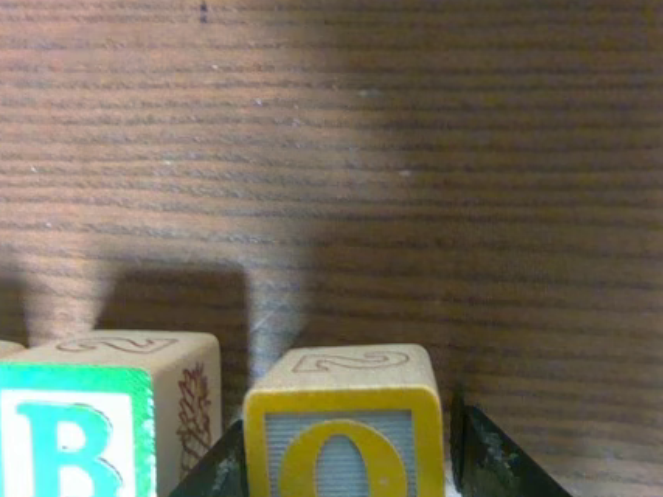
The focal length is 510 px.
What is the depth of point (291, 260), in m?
0.10
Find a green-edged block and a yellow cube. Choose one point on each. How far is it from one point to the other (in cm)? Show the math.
Green-edged block: pixel (67, 430), depth ≈ 8.0 cm
Yellow cube: pixel (340, 412), depth ≈ 7.8 cm
Offset across the image ≈ 4.4 cm
Depth offset = 8.0 - 7.8 = 0.2 cm
Total distance = √(offset across the image² + depth offset²) = √(4.4² + 0.2²) = 4.4 cm
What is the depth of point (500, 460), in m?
0.07
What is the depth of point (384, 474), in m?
0.08
